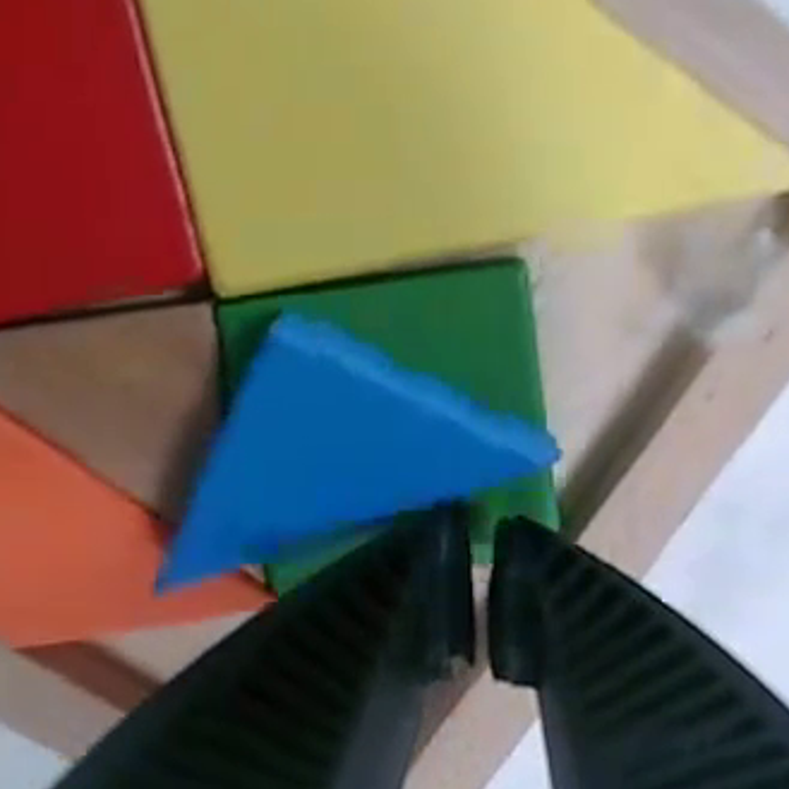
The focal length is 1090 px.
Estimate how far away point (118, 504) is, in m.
0.13
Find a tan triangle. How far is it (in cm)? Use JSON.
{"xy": [89, 399], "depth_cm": 12.7}
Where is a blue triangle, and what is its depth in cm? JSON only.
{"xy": [320, 456], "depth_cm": 12.7}
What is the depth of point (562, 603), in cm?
10.9
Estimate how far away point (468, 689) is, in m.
0.15
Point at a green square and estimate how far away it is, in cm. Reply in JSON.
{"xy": [425, 327], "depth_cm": 12.6}
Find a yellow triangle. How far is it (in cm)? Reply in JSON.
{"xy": [368, 63], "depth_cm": 11.9}
